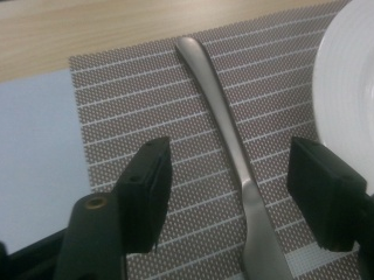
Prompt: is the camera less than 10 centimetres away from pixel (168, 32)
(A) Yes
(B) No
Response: (B)

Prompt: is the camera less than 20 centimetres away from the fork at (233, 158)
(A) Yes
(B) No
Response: (A)

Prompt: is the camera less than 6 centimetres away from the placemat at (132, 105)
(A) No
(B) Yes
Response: (A)

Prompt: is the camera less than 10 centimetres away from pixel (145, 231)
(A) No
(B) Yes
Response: (B)

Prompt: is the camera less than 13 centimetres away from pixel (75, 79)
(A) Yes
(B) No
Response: (B)

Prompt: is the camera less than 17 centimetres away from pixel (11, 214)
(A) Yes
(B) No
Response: (A)

